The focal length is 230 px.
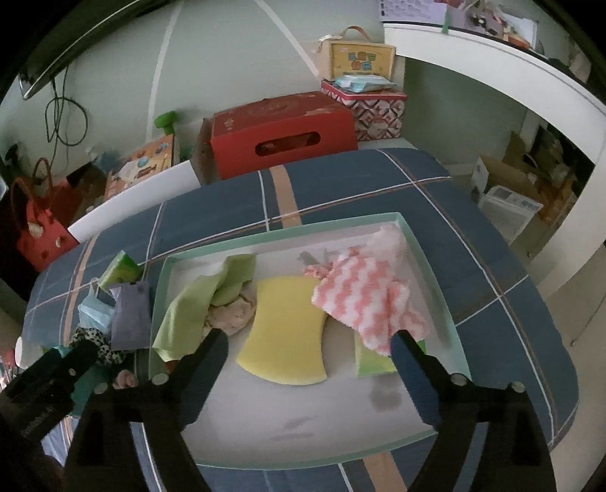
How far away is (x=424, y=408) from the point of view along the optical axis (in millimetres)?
64

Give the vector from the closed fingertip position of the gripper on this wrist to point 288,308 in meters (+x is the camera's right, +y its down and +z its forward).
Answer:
(-0.017, 0.000, 0.076)

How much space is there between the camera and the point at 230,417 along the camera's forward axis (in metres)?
0.181

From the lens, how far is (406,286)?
16.5cm

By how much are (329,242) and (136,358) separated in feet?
0.935

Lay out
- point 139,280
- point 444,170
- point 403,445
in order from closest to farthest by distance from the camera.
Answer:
point 403,445
point 139,280
point 444,170

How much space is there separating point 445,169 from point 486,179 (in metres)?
0.199

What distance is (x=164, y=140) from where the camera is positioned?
46.6 cm

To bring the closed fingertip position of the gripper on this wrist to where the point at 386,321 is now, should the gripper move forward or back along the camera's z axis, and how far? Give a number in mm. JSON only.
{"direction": "forward", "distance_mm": 32}

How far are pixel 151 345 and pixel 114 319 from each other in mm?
65

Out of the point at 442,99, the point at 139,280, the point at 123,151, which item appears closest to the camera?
the point at 139,280

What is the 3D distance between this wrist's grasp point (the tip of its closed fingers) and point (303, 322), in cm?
6.8

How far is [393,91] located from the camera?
0.484 metres

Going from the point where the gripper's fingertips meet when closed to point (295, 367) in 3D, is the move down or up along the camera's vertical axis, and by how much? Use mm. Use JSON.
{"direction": "down", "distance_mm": 44}

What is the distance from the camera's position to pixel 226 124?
46.7 cm

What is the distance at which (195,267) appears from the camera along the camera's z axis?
27.5 centimetres

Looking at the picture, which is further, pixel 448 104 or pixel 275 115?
pixel 448 104

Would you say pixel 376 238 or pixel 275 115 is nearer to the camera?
pixel 376 238

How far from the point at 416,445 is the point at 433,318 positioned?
13.1 centimetres

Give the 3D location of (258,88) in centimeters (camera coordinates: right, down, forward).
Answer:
(-14.8, -54.5, 54.6)

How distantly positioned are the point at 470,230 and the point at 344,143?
0.364 metres

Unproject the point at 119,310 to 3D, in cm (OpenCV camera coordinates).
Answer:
(-22.5, 5.2, 21.0)

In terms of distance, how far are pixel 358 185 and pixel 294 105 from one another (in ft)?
1.173

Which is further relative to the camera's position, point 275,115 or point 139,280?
point 275,115

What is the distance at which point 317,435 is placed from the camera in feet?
0.553

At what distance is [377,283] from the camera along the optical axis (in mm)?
172

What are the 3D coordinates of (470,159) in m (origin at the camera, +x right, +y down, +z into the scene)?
(0.895, -0.593, 0.942)
